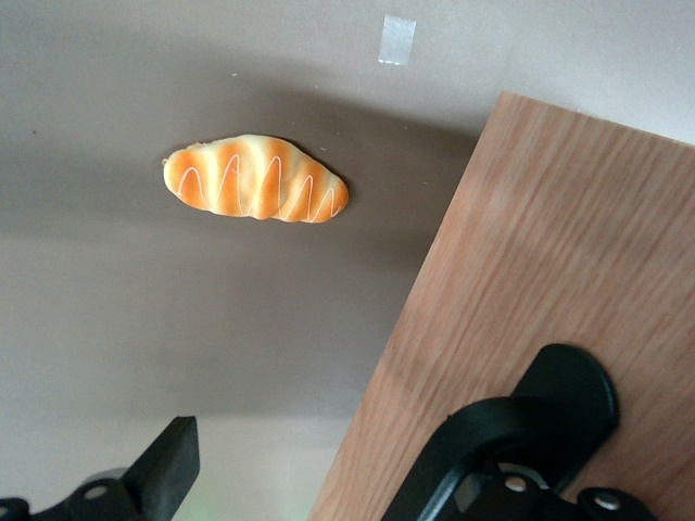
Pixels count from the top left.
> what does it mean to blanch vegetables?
boil briefly, then chill in ice water
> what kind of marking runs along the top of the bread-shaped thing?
a thin white zigzag line
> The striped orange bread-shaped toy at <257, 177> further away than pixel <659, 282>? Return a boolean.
true
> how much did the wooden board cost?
can't tell from the photo
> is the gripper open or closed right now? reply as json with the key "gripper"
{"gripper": "open"}
